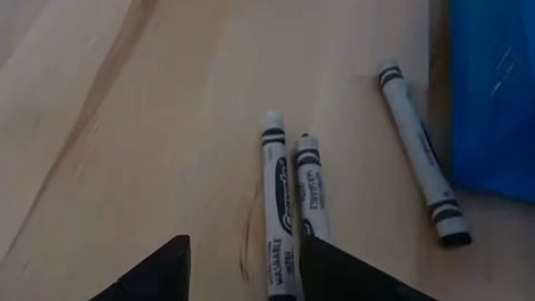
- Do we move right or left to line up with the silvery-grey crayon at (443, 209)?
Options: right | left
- right
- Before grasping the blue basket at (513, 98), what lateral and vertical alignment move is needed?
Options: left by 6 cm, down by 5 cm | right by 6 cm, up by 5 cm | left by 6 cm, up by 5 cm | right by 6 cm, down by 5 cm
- right by 6 cm, up by 5 cm
